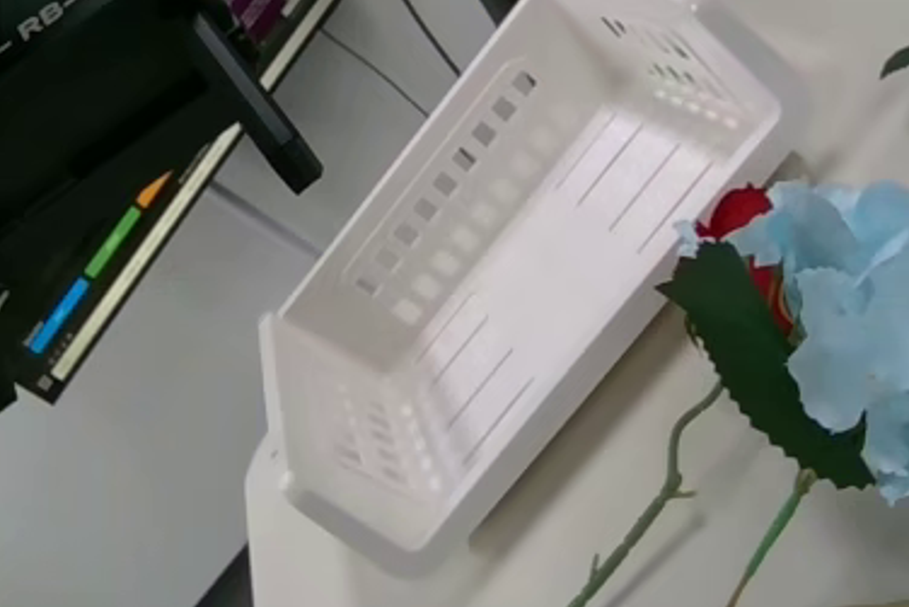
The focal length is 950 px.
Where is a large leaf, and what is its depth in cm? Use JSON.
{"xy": [716, 296], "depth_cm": 28.8}
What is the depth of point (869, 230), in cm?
30.0
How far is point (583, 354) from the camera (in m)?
0.52
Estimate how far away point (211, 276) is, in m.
2.38
